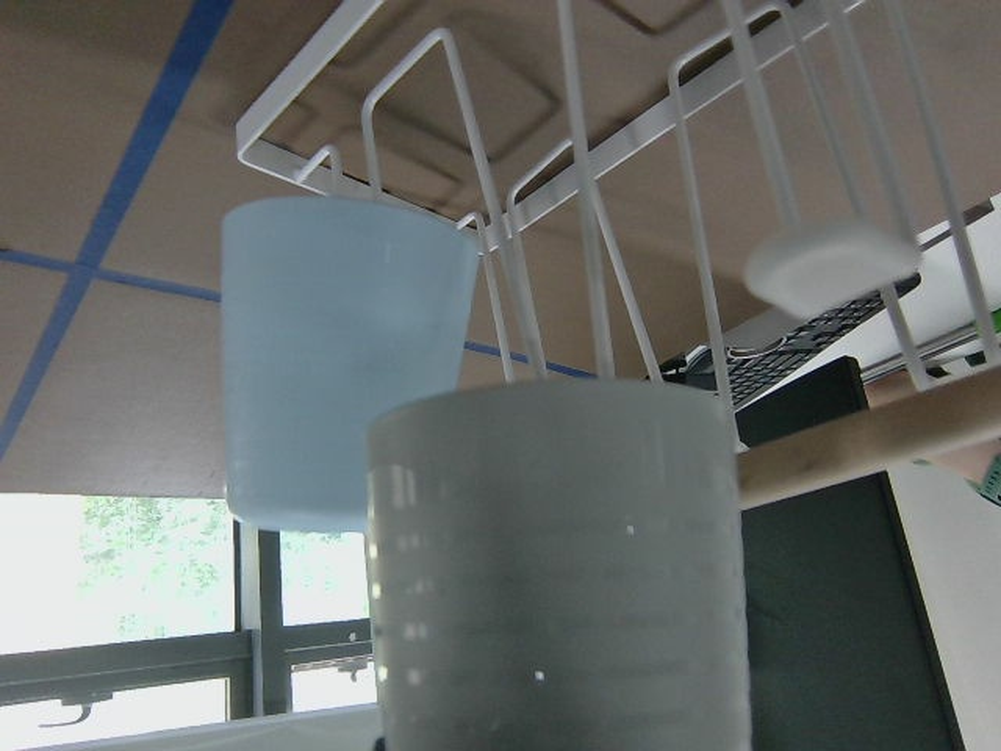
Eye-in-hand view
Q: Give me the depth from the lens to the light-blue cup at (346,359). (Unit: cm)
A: 18.1 centimeters
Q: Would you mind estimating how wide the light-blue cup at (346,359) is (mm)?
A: 64 millimeters
